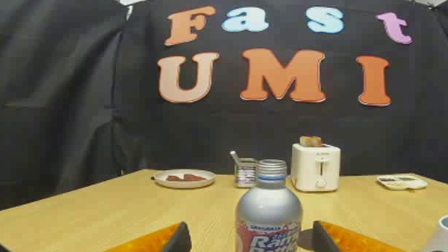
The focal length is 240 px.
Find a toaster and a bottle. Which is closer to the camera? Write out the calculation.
Toaster: at (316, 166), depth ~ 62.3 cm
Bottle: at (268, 226), depth ~ 20.0 cm
Compare the depths: 20.0 < 62.3
Answer: bottle
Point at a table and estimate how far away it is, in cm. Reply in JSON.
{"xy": [122, 213], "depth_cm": 43.5}
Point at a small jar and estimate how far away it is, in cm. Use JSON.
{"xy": [245, 171], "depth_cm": 69.0}
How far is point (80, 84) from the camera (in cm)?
81.7
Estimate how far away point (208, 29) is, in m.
0.90
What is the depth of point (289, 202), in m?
0.21
